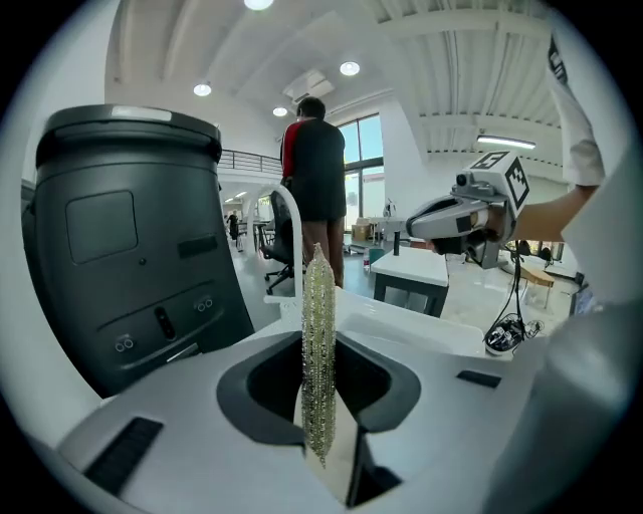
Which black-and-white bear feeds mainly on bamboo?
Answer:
The giant panda feeds mainly on bamboo.
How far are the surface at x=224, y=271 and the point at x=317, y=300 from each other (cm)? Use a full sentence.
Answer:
As the crow flies, the surface at x=224, y=271 to the point at x=317, y=300 is 44.5 centimeters.
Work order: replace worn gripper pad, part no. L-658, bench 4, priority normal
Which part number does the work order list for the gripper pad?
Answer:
The work order lists part number L-658.
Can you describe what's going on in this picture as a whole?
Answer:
A fisheye view looks out over a pale surface with a glittery, elongated object standing upright in the middle. A large dark machine or container stands on the left, and on the right someone's arm holds a device with black-and-white square markers. Behind them, a person in a dark top with red stands facing away in a bright, high-ceilinged room.
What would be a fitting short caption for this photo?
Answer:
Glittery object held up in a bright workshop
